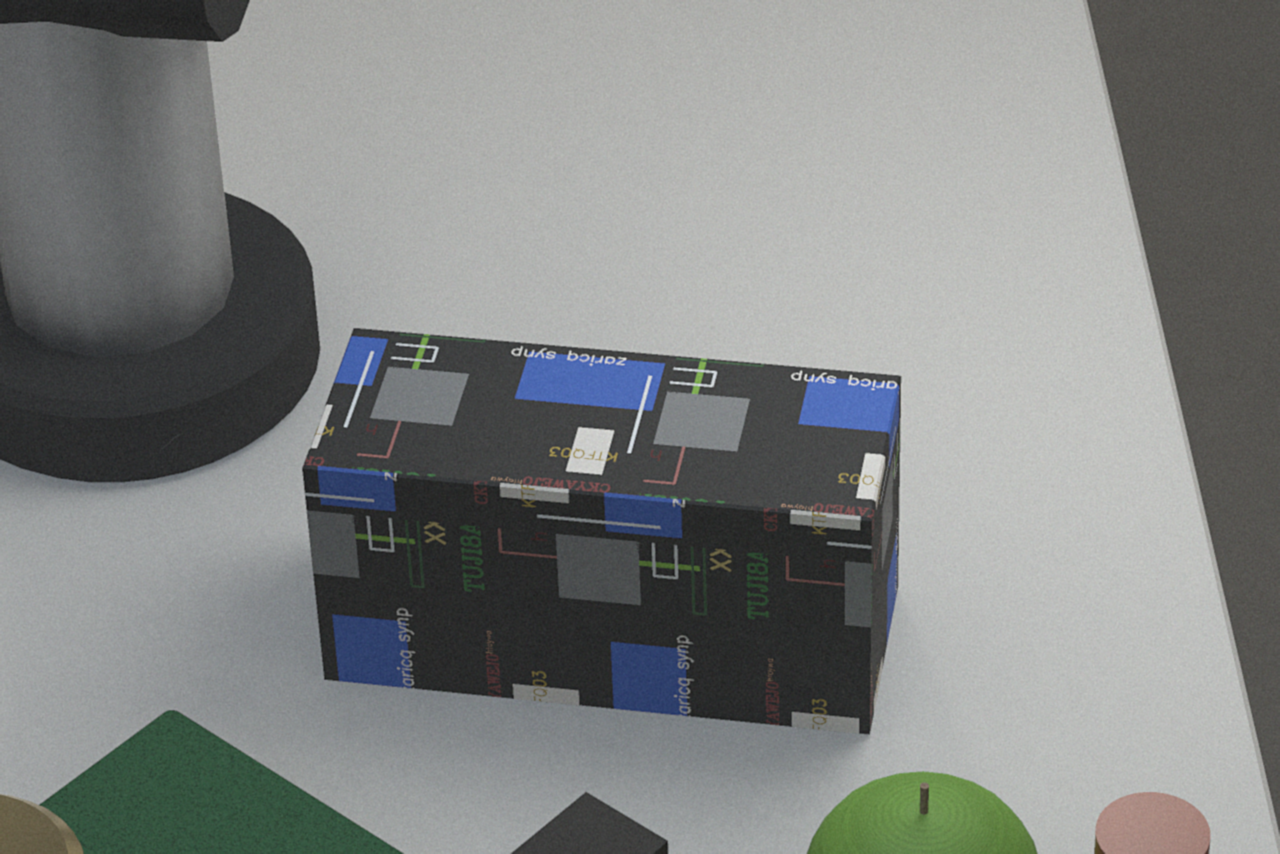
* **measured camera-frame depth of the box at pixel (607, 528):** 4.1 feet
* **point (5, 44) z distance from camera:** 4.3 feet
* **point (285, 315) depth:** 4.6 feet
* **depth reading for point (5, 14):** 4.2 feet
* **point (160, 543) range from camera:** 4.5 feet
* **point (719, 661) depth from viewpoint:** 4.2 feet
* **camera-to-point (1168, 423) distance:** 4.6 feet
